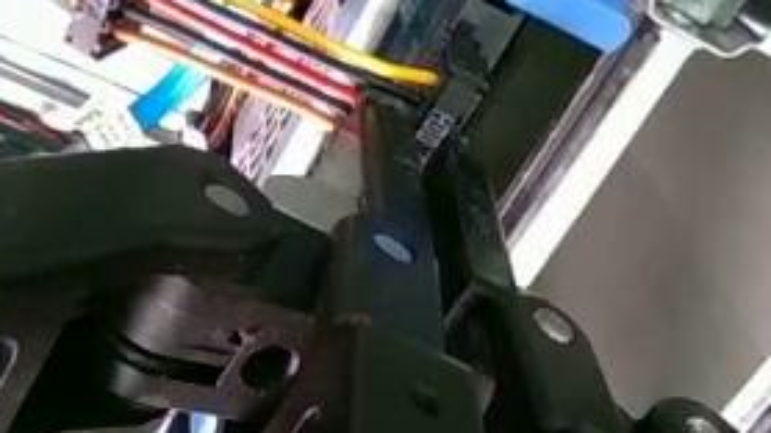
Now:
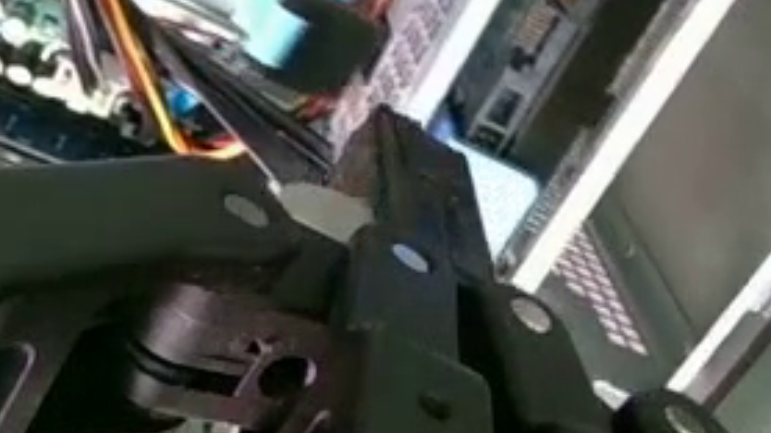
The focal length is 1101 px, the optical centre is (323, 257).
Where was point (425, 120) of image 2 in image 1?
hidden
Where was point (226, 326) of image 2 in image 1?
moved
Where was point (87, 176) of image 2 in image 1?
on the gripper
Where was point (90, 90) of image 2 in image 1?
out of view
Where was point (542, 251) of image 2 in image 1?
out of view
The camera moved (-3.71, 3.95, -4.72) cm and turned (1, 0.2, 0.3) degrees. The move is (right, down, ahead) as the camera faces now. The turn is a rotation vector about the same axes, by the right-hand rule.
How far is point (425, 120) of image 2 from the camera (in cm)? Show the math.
Match in image 1: hidden, so can't triangulate
Estimated depth ≈ 23.1 cm
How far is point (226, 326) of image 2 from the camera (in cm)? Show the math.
Match in image 1: it moved, so can't triangulate
Estimated depth ≈ 11.6 cm
